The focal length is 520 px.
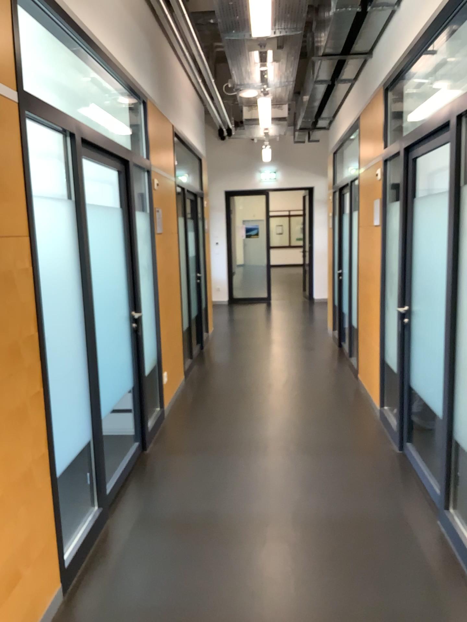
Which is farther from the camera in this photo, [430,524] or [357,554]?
[430,524]

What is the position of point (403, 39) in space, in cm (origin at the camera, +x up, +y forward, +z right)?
(165, 324, 107)

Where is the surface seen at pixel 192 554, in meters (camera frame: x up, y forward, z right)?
(-1.22, 2.54, -0.20)

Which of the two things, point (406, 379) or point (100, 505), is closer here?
point (100, 505)

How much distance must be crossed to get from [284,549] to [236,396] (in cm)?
242

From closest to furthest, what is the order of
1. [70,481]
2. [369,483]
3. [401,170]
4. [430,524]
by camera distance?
1. [70,481]
2. [430,524]
3. [369,483]
4. [401,170]

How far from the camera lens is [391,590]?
7.38 feet

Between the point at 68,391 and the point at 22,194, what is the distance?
94 cm

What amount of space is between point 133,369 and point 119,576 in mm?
1548

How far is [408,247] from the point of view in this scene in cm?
365

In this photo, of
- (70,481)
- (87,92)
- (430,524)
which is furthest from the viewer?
(87,92)

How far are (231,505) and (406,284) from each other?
1950 mm

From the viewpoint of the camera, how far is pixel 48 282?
232 centimetres

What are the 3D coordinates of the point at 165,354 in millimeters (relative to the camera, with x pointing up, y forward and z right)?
(-473, 4863, -627)

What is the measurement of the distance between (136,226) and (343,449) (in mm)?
2129

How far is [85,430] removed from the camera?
2.65 meters

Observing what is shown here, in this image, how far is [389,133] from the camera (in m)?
3.62

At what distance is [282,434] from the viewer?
156 inches

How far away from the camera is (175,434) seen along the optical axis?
160 inches

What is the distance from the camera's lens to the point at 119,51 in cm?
338

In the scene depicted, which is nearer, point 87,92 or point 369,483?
point 369,483

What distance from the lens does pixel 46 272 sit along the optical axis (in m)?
2.31

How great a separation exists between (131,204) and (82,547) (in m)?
2.12
